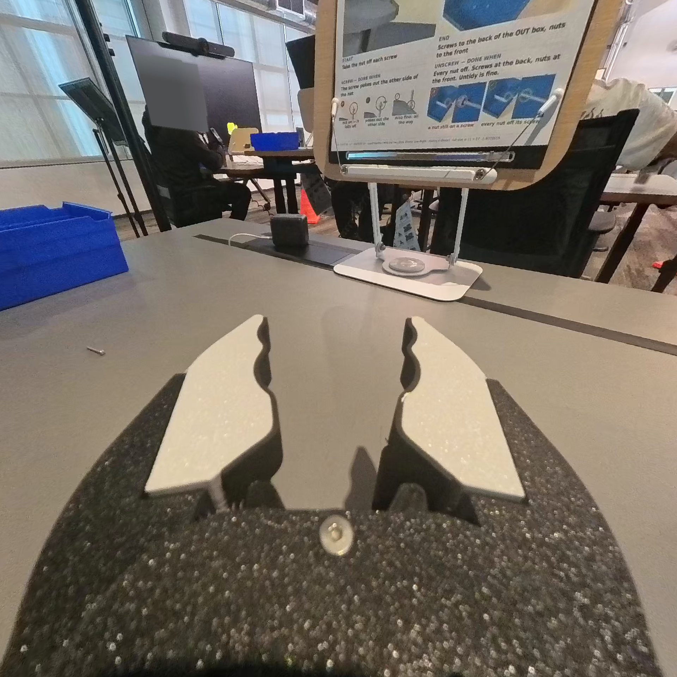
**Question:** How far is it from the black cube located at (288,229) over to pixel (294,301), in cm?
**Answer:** 26.4 cm.

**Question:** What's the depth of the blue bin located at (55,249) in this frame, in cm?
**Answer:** 43.4 cm.

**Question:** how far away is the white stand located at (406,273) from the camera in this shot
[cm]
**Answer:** 47.8 cm.

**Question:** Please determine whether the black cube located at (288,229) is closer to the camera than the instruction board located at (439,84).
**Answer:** Nope.

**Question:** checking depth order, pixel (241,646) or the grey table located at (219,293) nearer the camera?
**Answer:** Pixel (241,646).

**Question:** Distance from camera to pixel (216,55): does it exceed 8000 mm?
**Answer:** Nope.

